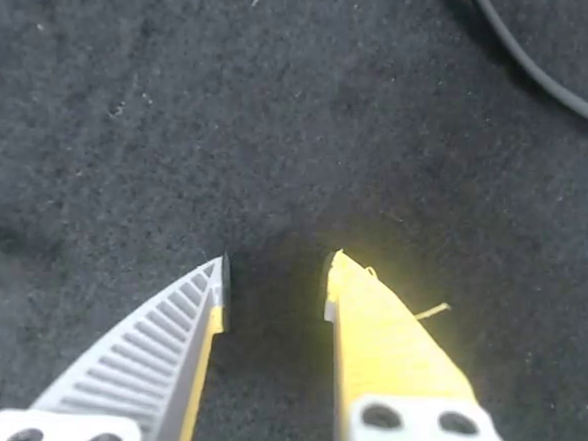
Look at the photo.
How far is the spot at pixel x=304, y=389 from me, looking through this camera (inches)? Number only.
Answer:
4.9
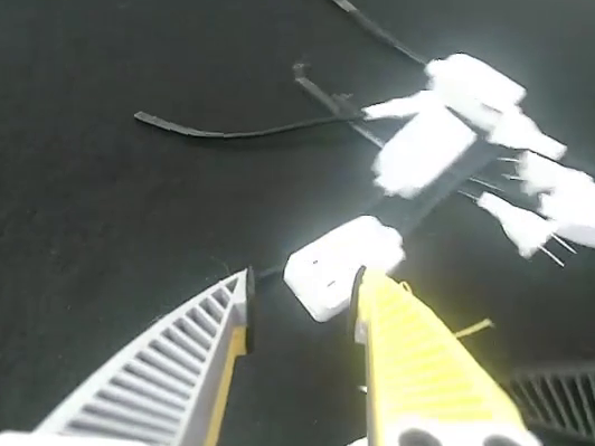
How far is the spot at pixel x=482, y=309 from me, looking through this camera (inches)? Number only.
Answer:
9.7
